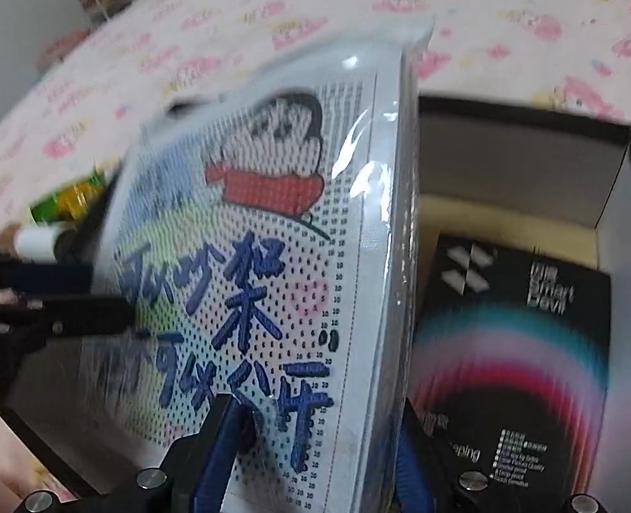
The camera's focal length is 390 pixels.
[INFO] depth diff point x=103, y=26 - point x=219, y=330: 858 mm
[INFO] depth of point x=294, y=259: 126 mm
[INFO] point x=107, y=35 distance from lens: 866 mm
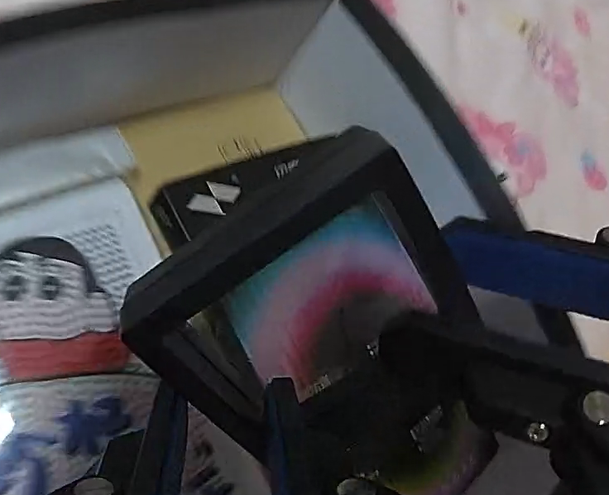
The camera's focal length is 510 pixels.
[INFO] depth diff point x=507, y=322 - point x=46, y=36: 76 mm
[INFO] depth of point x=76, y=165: 190 mm
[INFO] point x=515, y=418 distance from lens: 86 mm
